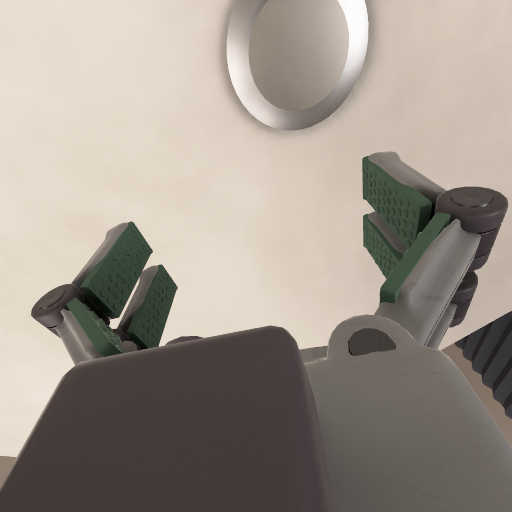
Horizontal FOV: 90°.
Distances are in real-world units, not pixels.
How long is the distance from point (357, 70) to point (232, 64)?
0.333ft

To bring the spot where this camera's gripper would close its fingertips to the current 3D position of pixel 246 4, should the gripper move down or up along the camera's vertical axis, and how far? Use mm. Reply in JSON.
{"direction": "up", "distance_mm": 166}

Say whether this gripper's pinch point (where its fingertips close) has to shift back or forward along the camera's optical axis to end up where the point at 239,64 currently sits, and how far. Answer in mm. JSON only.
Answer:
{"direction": "forward", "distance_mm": 65}

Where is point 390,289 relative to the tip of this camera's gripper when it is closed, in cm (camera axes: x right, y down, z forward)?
(3.1, 2.0, -7.8)

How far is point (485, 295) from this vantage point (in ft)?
1.34

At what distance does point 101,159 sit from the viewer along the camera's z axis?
254 millimetres

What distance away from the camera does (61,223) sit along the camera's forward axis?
0.30 meters

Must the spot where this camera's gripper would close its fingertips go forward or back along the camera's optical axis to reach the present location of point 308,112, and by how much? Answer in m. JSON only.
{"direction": "forward", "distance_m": 0.088}

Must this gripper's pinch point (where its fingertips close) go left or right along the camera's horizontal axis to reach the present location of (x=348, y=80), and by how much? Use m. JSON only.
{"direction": "right", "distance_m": 0.078}

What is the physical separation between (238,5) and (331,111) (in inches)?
4.09

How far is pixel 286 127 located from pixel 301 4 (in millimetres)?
80

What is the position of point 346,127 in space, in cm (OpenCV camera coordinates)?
(8.7, -12.3, 24.4)

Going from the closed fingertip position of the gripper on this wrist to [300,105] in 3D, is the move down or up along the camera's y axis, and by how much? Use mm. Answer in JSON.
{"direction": "up", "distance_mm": 115}

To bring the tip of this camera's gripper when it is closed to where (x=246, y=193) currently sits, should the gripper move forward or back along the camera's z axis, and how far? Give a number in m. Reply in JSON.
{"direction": "forward", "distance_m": 0.147}

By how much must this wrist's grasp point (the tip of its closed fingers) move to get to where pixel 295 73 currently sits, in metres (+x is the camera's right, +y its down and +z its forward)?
(0.032, -0.132, 0.066)

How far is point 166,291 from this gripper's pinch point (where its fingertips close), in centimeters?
6.0

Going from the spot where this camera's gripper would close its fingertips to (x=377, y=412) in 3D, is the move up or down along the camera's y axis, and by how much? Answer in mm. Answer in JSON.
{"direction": "down", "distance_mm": 36}

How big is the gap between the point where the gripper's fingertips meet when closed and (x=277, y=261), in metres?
0.21

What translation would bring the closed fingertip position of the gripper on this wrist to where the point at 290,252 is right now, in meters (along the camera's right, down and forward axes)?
(0.047, 0.007, 0.202)

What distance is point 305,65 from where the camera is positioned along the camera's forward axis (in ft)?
0.65
